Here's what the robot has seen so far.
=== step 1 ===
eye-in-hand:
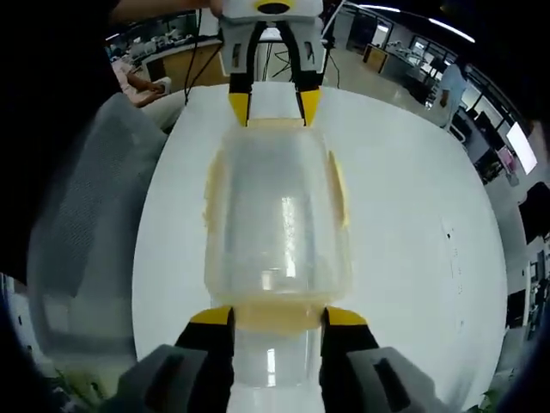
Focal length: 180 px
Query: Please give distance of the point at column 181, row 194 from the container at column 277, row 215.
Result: 17.0cm
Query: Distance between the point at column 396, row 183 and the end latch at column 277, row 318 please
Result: 33.4cm
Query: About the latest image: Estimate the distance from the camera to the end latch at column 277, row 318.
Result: 10.9cm
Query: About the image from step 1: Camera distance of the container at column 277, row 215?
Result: 17.9cm
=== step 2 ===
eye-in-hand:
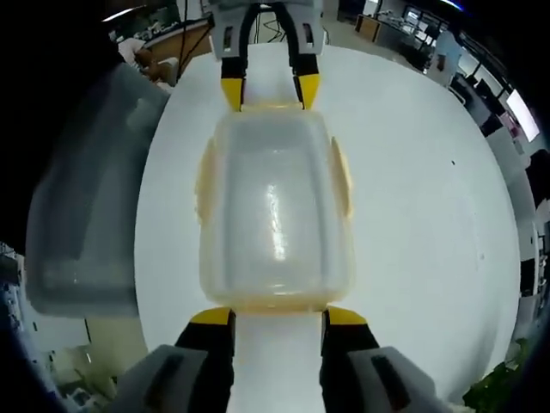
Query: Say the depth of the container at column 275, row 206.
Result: 17.8cm
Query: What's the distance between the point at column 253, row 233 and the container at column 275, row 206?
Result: 3.4cm
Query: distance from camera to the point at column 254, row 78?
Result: 27.8cm
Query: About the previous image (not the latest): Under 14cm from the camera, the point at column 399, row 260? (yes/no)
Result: no
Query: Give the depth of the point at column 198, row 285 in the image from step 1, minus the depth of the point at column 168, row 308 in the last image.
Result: 3.4cm
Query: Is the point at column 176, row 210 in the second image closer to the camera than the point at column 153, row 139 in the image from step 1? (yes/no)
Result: yes
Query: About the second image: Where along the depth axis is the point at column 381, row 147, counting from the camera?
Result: 23.2cm
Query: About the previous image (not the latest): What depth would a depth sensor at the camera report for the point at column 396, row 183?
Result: 29.7cm
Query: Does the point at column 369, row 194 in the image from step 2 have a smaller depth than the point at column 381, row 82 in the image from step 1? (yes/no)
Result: yes
